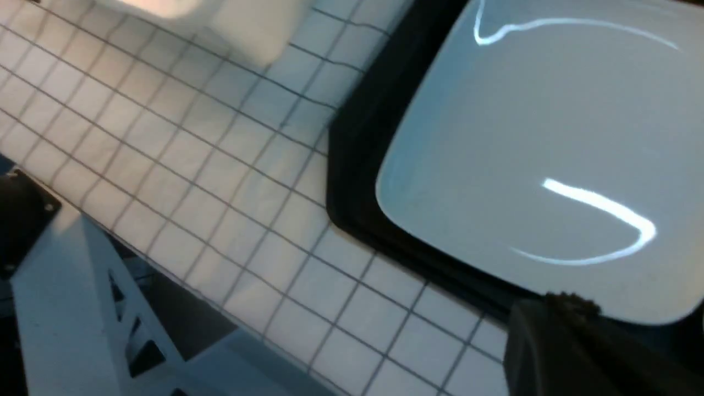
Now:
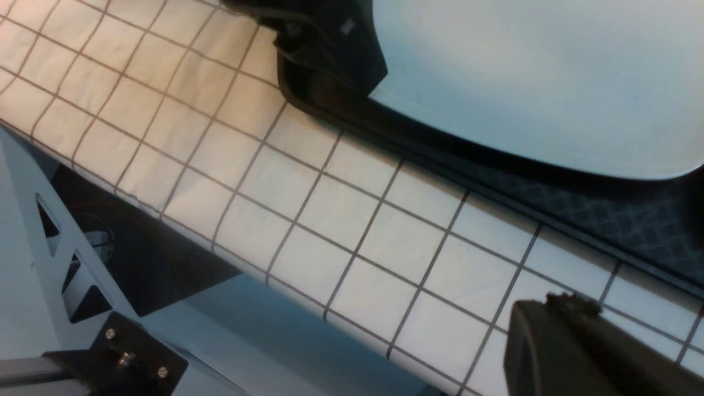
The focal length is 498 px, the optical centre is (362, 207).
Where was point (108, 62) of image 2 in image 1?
[181, 171]
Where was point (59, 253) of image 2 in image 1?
[125, 318]
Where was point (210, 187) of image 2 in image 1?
[264, 289]
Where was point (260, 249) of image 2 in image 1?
[304, 346]
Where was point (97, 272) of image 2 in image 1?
[153, 328]
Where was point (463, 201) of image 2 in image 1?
[481, 319]
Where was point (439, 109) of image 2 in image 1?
[459, 237]
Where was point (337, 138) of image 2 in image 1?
[373, 254]
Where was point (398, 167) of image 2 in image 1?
[425, 283]
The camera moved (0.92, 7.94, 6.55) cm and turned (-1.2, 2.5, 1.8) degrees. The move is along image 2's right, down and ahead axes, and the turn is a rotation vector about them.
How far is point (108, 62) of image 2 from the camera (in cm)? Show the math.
Match in image 1: (181, 171)
Lens distortion: small
Corrected for the turn = (181, 171) rotated by (1.2, -2.5, -1.8) degrees = (154, 166)
Parallax in y = 166 − 62 = 104 px
Pixels from centre = 166 − 207 = -41 px
Depth = (focal length × move down − pixels from centre × move ahead) ÷ parallax = (498 × 7.94 − (-41) × 6.55) ÷ 104 = (3954.12 − (-268.55)) ÷ 104 = 4222.67 ÷ 104 = 40.6 cm
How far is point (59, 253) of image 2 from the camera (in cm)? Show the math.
Match in image 1: (125, 318)
Lens distortion: small
Corrected for the turn = (125, 318) rotated by (1.2, -2.5, -1.8) degrees = (102, 317)
Parallax in y = 317 − 253 = 64 px
Pixels from centre = 317 − 207 = 110 px
Depth = (focal length × move down − pixels from centre × move ahead) ÷ parallax = (498 × 7.94 − 110 × 6.55) ÷ 64 = (3954.12 − 720.5) ÷ 64 = 3233.62 ÷ 64 = 50.5 cm
